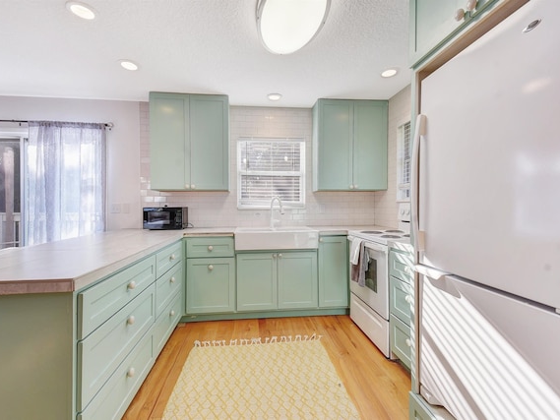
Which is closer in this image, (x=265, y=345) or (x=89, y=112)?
(x=265, y=345)

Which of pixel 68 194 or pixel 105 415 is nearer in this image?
pixel 105 415

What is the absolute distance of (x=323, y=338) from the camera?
2.16 metres

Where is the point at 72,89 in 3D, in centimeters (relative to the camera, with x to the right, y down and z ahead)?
(-225, -131, 245)

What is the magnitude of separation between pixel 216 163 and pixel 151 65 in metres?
1.06

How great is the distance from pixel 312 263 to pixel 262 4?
2.15 metres

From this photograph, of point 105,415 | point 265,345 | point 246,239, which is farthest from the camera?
point 246,239

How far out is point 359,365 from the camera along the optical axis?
71.7 inches

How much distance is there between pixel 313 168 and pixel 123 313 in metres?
2.44

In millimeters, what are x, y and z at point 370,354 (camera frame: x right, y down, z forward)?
(727, 1173, 1950)

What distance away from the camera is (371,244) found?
211 cm

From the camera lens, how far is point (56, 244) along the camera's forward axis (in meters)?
1.63

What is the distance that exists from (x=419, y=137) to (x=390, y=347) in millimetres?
1657

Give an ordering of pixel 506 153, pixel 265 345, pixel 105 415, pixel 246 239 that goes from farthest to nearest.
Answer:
1. pixel 246 239
2. pixel 265 345
3. pixel 105 415
4. pixel 506 153

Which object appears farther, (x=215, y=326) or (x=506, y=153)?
(x=215, y=326)

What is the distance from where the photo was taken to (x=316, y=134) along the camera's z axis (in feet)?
9.46

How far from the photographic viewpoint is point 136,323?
4.60ft

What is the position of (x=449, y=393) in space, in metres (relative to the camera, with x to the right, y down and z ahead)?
(0.61, 0.66, 0.88)

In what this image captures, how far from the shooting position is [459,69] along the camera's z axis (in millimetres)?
842

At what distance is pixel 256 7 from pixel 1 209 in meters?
3.46

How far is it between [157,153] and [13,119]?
5.70ft

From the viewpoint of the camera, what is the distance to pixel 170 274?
202 cm

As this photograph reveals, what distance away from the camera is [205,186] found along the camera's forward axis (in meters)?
2.67
